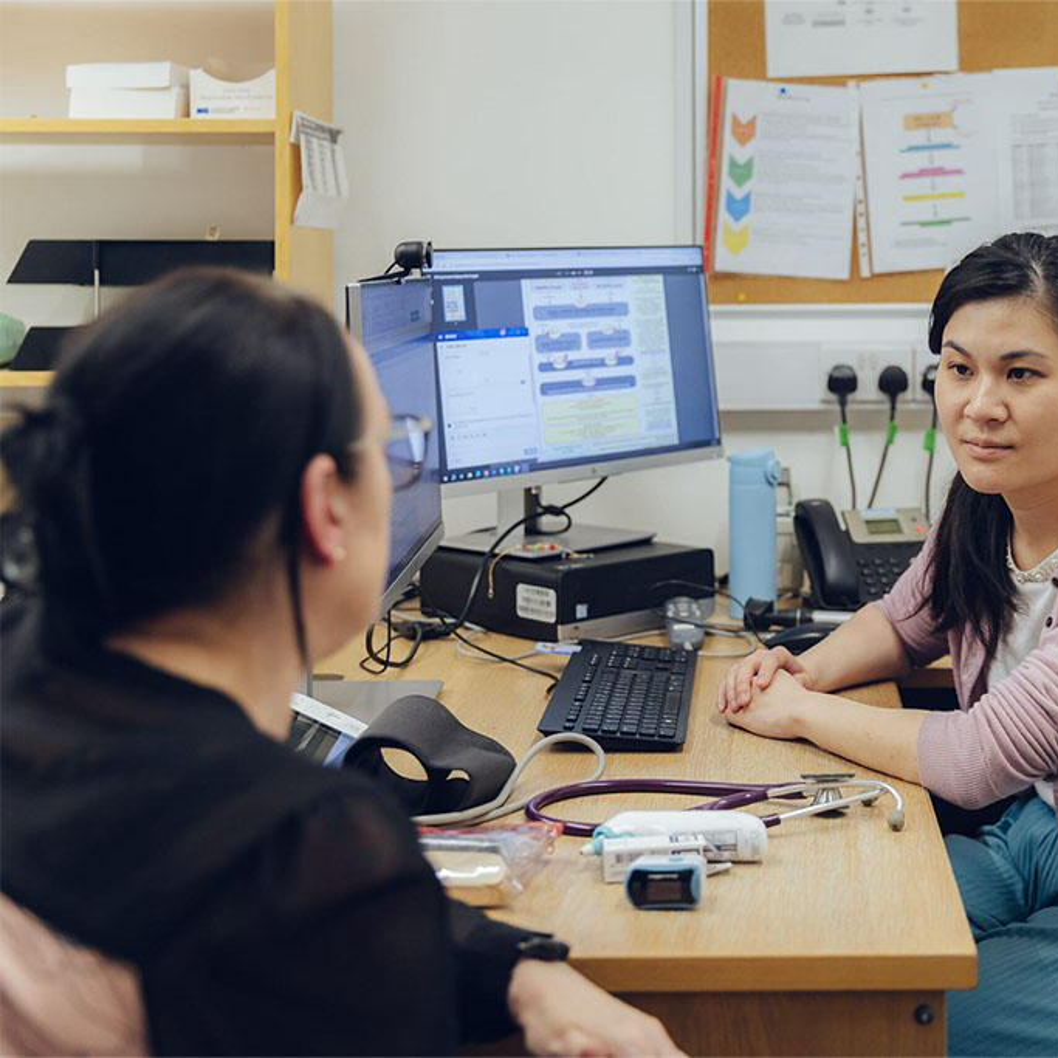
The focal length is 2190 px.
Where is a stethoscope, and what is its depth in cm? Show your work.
Location: (727, 795)
Edges: (524, 807), (902, 795)
Apparent size = √((902 - 524)² + (807 - 795)²) = 378 px
True size ≈ 36.0 cm
Depth = focal length × true size / apparent size = 2190 × 36.0 / 378 = 208.6 cm
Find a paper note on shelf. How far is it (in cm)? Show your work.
Location: (786, 180)
Edges: (781, 274), (789, 84)
Apparent size = √((789 - 781)² + (274 - 84)²) = 190 px
True size ≈ 26.6 cm
Depth = focal length × true size / apparent size = 2190 × 26.6 / 190 = 306.6 cm
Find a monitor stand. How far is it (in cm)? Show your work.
Location: (541, 538)
Edges: (449, 536), (654, 538)
Apparent size = √((654 - 449)² + (538 - 536)²) = 205 px
True size ≈ 26.4 cm
Depth = focal length × true size / apparent size = 2190 × 26.4 / 205 = 282.0 cm
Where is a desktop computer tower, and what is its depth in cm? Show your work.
Location: (572, 590)
Edges: (425, 594), (714, 581)
Apparent size = √((714 - 425)² + (594 - 581)²) = 289 px
True size ≈ 35.3 cm
Depth = focal length × true size / apparent size = 2190 × 35.3 / 289 = 267.5 cm
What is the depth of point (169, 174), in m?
2.940
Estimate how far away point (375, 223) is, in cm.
303.1
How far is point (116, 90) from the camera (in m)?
2.794
